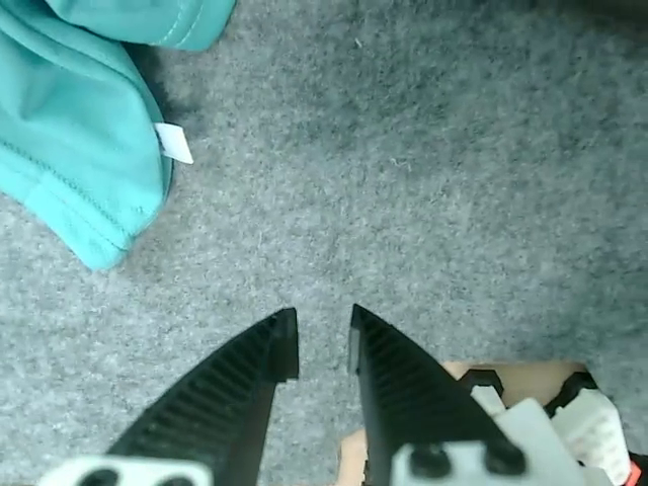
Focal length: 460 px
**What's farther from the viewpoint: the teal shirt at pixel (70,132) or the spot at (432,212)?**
My answer is the spot at (432,212).

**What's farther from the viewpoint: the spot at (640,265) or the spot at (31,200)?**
My answer is the spot at (640,265).

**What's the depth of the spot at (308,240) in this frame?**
About 191 mm from the camera.

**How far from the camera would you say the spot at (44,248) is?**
It's about 188 mm away.

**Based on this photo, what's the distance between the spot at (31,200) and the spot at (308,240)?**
They're about 106 mm apart.

